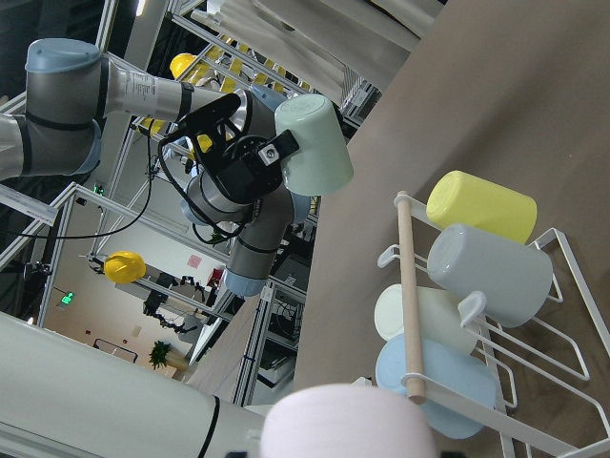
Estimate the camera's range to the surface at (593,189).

Maybe 18.9 inches.

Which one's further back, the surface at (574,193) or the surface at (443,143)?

the surface at (443,143)

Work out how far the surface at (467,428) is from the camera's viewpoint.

I'd say 14.7 inches.

